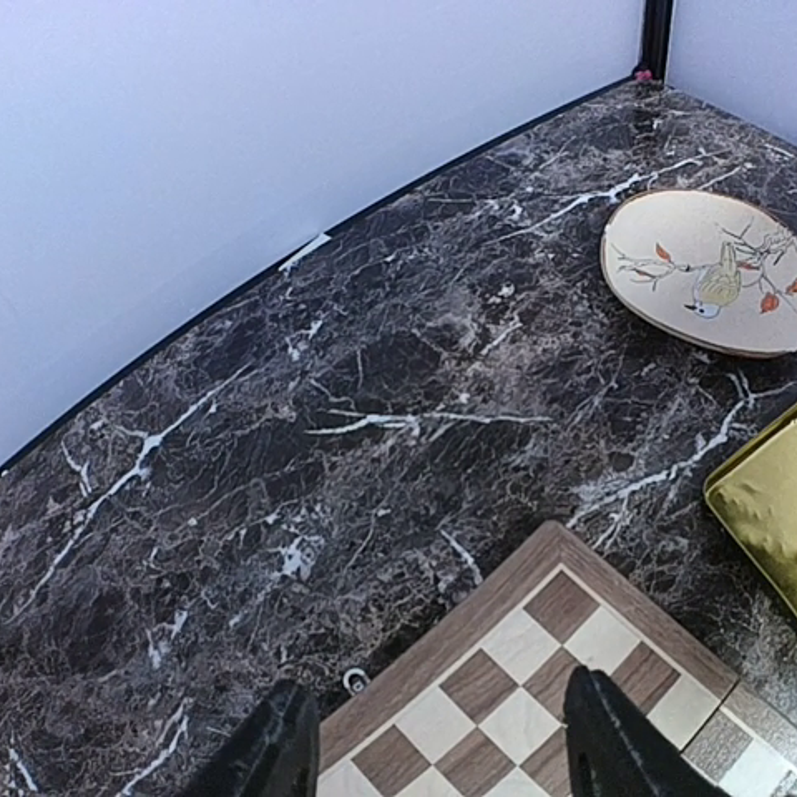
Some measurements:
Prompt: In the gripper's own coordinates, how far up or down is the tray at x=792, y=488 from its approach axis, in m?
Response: down by 0.099 m

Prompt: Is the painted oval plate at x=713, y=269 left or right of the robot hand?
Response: right

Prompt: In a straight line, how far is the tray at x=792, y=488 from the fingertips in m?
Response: 0.334 m

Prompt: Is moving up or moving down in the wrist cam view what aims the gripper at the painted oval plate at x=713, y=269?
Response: up

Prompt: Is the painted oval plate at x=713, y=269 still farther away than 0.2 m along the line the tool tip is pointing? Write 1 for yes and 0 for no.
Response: 1

